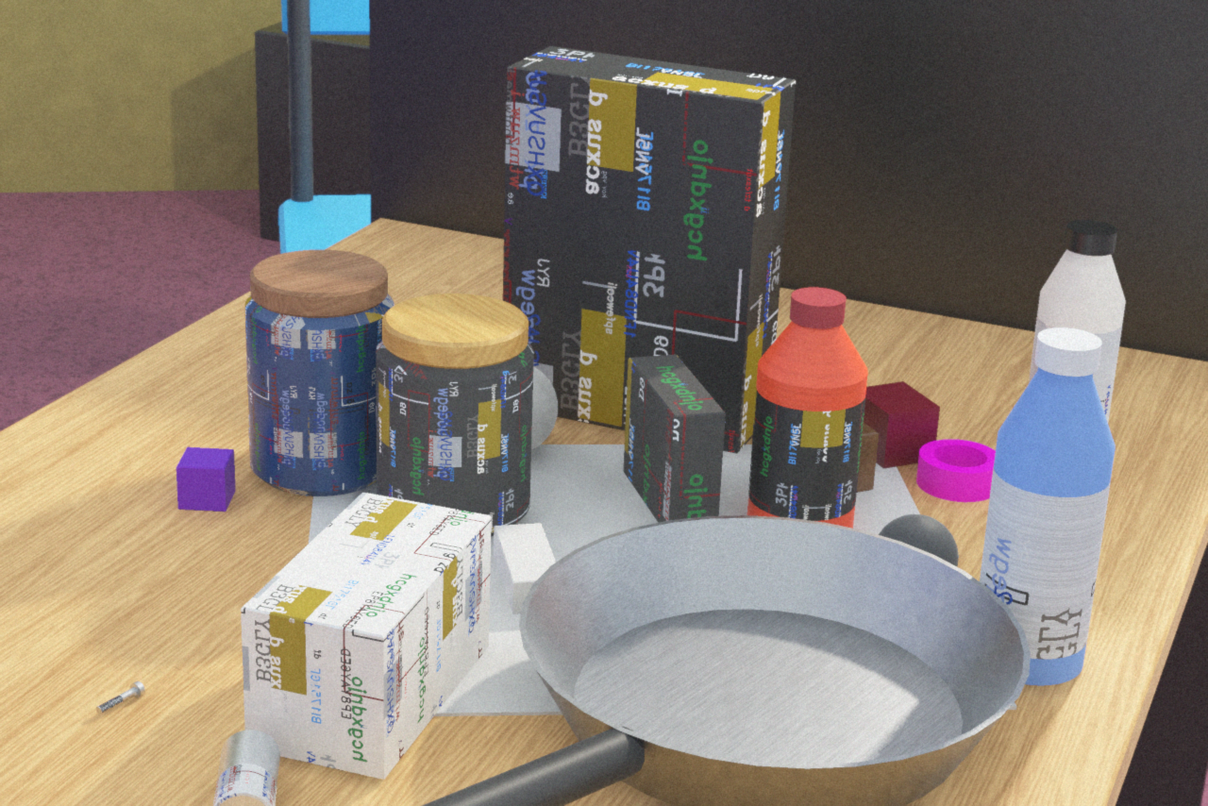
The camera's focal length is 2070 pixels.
The bottle at (x=1051, y=504) appears at a camera distance of 39 inches.
The vector from the point at (x=255, y=377) to the box at (x=367, y=632) has a length of 12 inches.
The block at (x=521, y=559) and the bottle at (x=1051, y=504) are 11 inches apart.
Comparing the point at (x=716, y=321) with the pan at (x=761, y=667), the nearer to the camera is the pan at (x=761, y=667).
The block at (x=521, y=559) has a depth from the camera of 43 inches.
